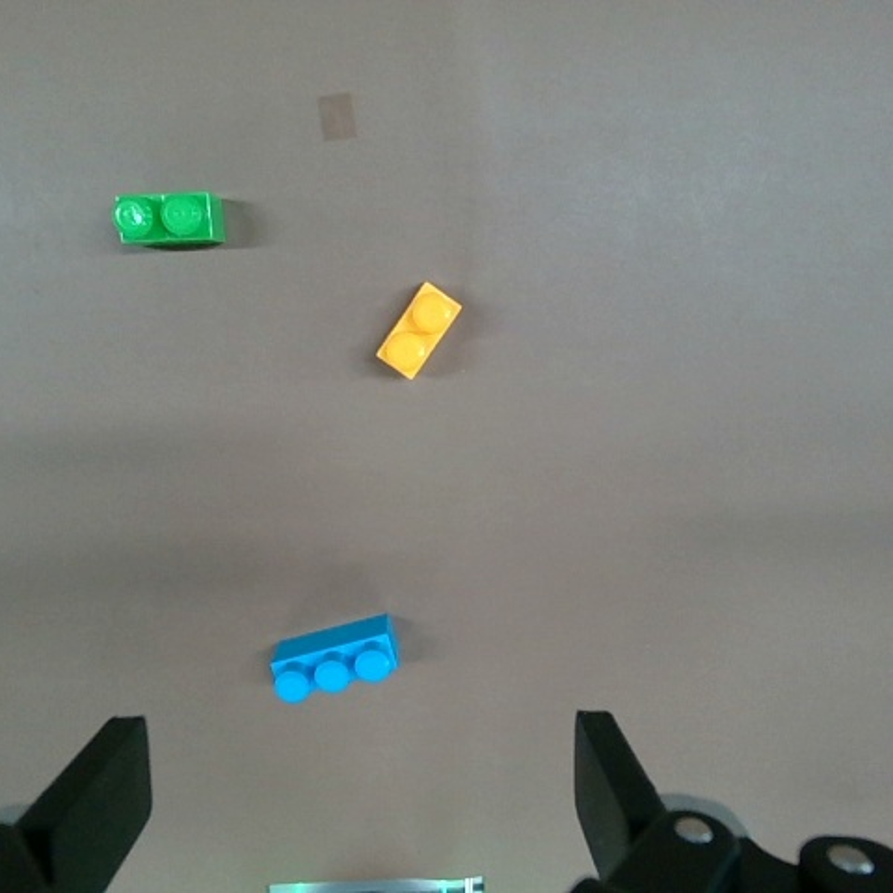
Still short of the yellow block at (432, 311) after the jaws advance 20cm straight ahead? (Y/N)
Y
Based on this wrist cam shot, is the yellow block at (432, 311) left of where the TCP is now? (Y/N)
N
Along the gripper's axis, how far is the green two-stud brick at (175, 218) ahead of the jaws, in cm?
The green two-stud brick at (175, 218): 32.5cm.
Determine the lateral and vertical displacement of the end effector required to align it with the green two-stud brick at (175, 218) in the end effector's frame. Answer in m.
You'd move 0.145m to the left and 0.189m up.
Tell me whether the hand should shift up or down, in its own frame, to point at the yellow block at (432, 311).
The gripper should go up.
